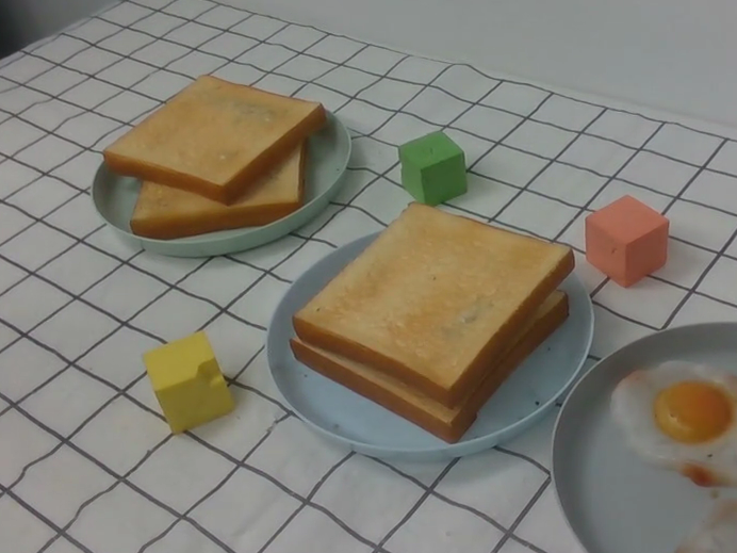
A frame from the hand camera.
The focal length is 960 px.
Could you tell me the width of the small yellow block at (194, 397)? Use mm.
Just about 36 millimetres.

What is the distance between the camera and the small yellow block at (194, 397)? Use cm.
The camera is 52.0 centimetres from the small yellow block at (194, 397).

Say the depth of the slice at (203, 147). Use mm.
Estimated at 689 millimetres.

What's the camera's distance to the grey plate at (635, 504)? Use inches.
It's about 18.1 inches away.

